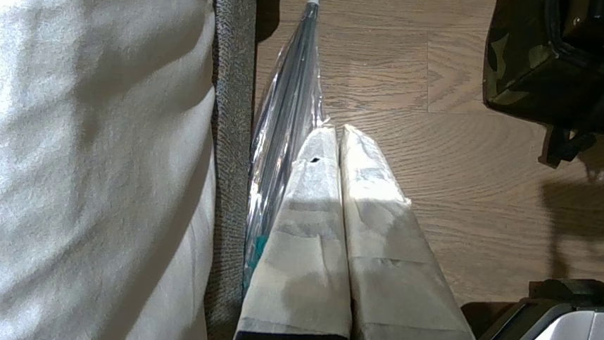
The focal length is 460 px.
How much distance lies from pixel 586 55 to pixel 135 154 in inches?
21.16

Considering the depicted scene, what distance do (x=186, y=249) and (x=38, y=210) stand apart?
14.2cm

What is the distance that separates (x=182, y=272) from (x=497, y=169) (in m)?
0.571

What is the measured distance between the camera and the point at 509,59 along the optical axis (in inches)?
25.02

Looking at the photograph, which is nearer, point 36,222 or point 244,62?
point 36,222

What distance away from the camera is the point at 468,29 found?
0.733m

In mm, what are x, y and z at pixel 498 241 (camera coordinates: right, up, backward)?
(293, -107, -688)

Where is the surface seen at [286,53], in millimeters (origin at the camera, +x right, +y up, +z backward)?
(-27, 186, -722)

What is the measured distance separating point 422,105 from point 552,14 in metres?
0.223

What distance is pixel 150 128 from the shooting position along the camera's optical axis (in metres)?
0.236

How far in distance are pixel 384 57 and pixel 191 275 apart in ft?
1.788

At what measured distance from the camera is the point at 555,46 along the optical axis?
0.535m

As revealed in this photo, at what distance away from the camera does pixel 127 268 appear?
20.2 centimetres

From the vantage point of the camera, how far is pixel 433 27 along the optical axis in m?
0.734

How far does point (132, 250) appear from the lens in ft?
0.676

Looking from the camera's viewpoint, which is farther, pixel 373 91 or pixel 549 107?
pixel 373 91

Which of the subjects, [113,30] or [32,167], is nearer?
[32,167]

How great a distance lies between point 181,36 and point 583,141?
1.967ft

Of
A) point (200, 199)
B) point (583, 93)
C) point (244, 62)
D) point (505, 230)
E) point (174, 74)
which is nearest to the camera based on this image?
point (174, 74)

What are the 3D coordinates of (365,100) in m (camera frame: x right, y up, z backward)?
(0.098, 0.110, -0.720)

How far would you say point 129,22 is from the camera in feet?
0.665

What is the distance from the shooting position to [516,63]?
0.610 m

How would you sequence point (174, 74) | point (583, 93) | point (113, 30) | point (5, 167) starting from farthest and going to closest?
point (583, 93)
point (174, 74)
point (113, 30)
point (5, 167)
